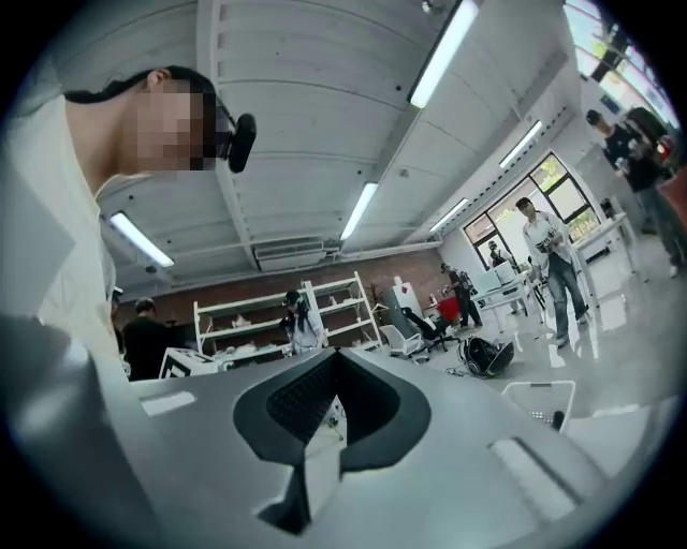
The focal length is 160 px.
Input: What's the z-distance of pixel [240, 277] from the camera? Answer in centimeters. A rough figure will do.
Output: 314 centimeters
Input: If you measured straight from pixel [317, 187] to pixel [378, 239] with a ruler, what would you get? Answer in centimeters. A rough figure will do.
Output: 258 centimeters
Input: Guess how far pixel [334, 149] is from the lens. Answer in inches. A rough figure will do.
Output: 65 inches
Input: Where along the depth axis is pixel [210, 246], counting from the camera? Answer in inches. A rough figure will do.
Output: 94 inches
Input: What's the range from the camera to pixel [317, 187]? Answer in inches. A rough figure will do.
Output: 84 inches
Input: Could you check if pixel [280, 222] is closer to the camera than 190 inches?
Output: Yes
